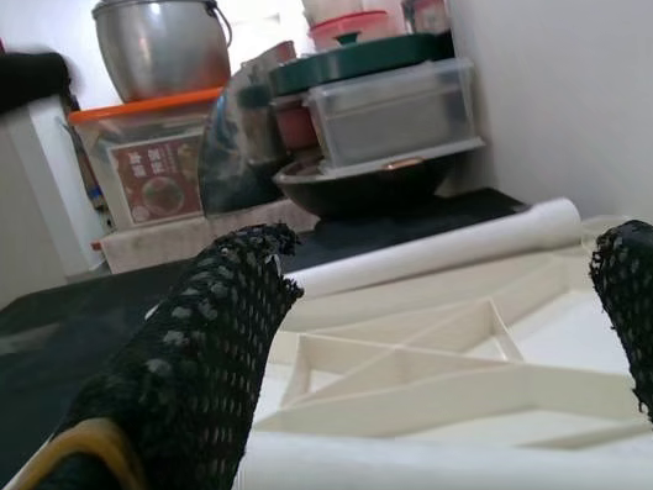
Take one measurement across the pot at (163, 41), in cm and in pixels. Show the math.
Physical size ≈ 26.4 cm
Edge pixels: (101, 53), (221, 31)
Size in pixels = √((221 - 101)² + (53 - 31)²) = 122 px
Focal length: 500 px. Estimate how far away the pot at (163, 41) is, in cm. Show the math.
Depth = focal length × physical size / size in pixels = 500 × 26.4 / 122 = 108.2 cm
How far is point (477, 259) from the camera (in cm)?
48.9
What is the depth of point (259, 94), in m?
1.170
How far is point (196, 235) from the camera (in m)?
1.104
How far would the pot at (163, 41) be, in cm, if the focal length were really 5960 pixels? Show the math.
Depth = focal length × physical size / size in pixels = 5960 × 26.4 / 122 = 1289.7 cm
